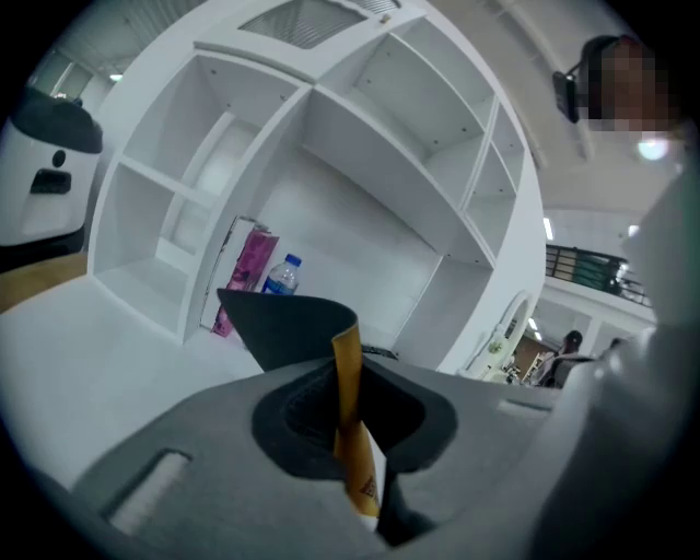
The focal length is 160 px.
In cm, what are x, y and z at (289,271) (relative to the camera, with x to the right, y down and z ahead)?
(-11.6, -1.3, 30.6)

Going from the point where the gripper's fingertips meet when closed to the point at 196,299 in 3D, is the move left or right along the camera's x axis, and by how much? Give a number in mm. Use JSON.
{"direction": "left", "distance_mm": 276}

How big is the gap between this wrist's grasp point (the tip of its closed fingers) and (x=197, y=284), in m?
0.281

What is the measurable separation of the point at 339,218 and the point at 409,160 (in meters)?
0.290

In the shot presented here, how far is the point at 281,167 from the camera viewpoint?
13.61 inches

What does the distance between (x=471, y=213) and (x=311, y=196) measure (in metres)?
0.655

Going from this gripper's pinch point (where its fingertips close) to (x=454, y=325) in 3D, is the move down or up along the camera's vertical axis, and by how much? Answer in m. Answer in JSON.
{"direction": "down", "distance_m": 0.110}

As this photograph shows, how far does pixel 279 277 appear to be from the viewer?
29.8 centimetres

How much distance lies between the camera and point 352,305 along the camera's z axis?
60.9cm

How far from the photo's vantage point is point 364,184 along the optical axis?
451 millimetres

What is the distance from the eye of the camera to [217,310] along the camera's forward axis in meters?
0.280

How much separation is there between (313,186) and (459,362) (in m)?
1.325

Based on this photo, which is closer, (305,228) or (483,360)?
(305,228)

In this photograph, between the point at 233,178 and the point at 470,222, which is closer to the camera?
the point at 233,178

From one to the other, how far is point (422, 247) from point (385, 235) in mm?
184

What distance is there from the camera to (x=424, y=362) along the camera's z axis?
541mm

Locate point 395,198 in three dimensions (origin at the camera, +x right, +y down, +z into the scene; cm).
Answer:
(13.1, -23.2, 44.1)

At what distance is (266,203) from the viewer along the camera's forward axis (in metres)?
0.435

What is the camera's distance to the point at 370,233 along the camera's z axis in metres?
0.558

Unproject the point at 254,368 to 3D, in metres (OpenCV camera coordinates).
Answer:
(-0.191, 0.179, 0.280)

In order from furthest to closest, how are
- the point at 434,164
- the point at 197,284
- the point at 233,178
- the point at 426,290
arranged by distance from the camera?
1. the point at 426,290
2. the point at 434,164
3. the point at 197,284
4. the point at 233,178

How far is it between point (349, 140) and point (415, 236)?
434mm

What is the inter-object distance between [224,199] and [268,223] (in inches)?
10.79

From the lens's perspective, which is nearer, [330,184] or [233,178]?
[233,178]

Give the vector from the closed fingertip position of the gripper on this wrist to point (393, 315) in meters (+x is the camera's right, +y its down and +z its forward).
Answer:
(0.176, 0.104, 0.571)

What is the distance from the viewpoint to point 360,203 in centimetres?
51.9

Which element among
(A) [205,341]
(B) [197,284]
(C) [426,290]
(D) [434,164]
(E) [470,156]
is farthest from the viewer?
(C) [426,290]
